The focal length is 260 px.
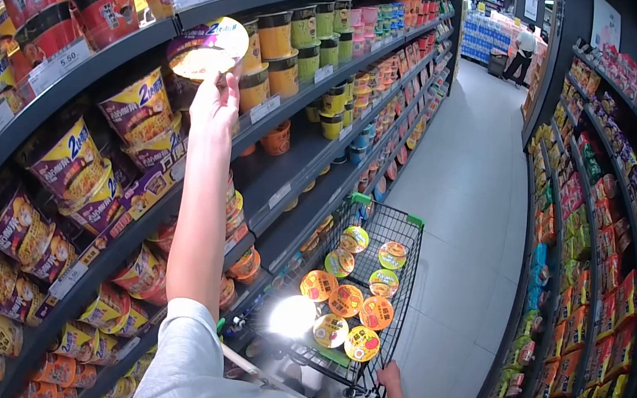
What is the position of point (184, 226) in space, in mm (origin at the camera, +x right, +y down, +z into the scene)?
(-169, 35, 292)

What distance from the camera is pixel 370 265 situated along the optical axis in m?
1.272

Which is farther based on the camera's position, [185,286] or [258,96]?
[258,96]

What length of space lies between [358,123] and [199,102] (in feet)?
2.900

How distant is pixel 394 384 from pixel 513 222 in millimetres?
2432

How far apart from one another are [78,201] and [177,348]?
29.6cm

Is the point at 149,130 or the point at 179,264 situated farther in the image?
the point at 149,130

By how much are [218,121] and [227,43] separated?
0.562ft

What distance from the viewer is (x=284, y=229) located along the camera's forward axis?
111.4cm

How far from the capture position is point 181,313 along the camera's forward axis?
0.858 feet

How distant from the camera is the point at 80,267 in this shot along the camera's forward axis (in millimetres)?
303

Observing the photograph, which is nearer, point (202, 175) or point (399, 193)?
point (202, 175)

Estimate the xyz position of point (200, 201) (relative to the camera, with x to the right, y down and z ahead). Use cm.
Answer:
(-14.3, 0.2, 29.1)

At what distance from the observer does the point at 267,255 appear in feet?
3.324

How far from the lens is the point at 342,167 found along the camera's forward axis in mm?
1382

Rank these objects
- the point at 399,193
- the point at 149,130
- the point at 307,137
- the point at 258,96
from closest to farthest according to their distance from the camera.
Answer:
the point at 149,130 < the point at 258,96 < the point at 307,137 < the point at 399,193

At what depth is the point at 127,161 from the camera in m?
0.459

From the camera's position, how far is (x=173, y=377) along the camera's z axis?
7.11 inches

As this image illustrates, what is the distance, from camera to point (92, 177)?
294 millimetres

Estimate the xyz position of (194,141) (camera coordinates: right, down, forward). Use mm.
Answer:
(-150, -72, 285)

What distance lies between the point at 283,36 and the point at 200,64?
0.918 feet

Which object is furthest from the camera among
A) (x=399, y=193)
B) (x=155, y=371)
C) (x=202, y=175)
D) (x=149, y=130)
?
(x=399, y=193)

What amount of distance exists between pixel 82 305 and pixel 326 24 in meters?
0.971
